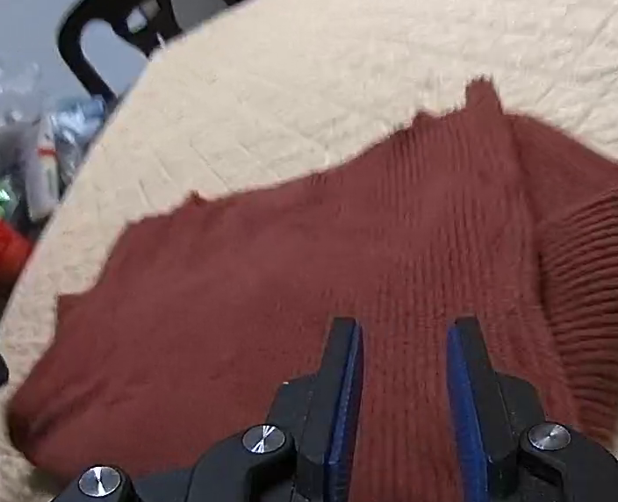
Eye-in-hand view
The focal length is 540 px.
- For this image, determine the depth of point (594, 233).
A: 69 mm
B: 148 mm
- B
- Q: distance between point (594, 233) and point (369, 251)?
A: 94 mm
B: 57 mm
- A
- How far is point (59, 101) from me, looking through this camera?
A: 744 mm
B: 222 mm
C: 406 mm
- A
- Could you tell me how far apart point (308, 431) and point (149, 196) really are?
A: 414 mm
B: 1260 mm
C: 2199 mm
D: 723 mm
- A
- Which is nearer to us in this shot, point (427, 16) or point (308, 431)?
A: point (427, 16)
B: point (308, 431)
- B
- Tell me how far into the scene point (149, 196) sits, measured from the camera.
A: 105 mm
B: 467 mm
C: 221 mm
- B
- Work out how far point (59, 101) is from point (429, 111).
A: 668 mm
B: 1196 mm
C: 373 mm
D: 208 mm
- A
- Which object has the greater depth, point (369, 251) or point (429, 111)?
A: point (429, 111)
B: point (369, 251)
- A
